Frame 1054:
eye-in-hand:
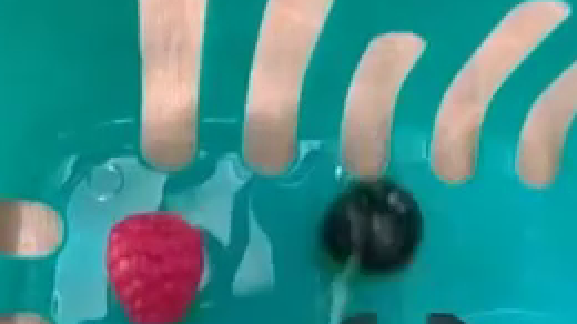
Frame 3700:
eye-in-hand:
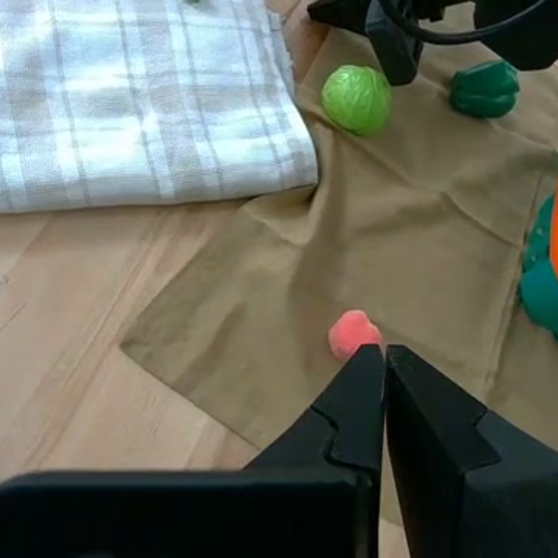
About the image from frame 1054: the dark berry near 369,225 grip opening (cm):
2.7
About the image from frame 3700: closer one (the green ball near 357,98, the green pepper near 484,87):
green ball
